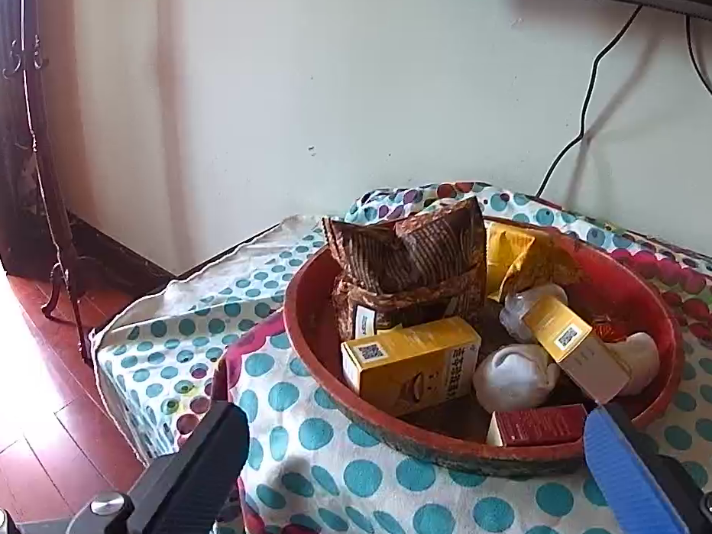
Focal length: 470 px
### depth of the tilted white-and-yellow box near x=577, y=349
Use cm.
26.8 cm

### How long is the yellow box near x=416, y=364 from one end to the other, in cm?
8.9 cm

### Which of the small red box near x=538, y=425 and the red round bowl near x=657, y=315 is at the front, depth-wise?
the small red box

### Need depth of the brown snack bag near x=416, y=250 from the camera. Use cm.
31.7 cm

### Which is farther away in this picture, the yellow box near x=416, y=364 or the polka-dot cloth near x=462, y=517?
the yellow box

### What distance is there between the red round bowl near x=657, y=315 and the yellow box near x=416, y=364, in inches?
9.1 in

